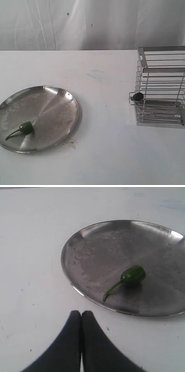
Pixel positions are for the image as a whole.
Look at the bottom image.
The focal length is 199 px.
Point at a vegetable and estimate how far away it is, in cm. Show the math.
Position in the image: (134, 274)
Edge pixels: (108, 289), (144, 271)
Size in the image = sqrt((144 - 108)^2 + (289 - 271)^2) = 40 px
Physical size ≈ 6.5 cm
Distance = focal length * physical size / size in the image = 199 * 6.5 / 40 = 32.3 cm
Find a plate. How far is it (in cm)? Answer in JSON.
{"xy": [160, 249], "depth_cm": 38.6}
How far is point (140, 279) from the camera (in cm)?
31.3
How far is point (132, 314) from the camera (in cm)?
27.1
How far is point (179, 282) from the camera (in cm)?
31.9
